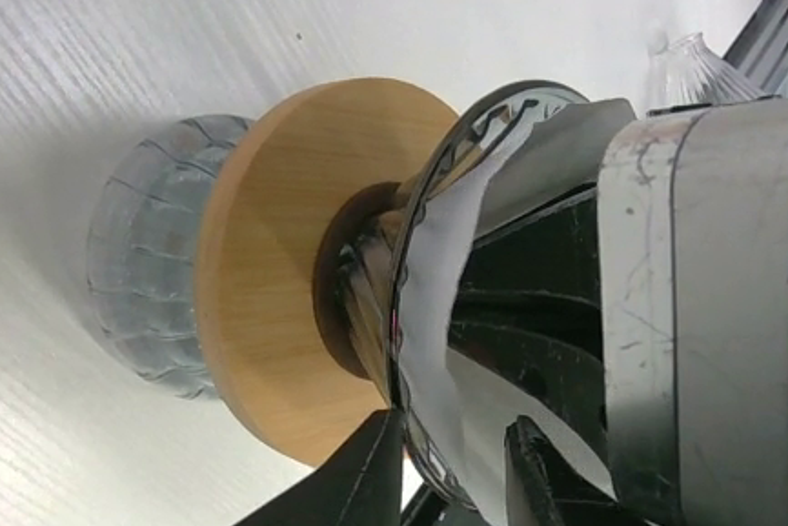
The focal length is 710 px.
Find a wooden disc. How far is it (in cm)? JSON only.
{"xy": [346, 137], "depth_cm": 19.4}
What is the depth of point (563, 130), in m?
0.167
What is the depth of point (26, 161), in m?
0.232
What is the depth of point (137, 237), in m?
0.263
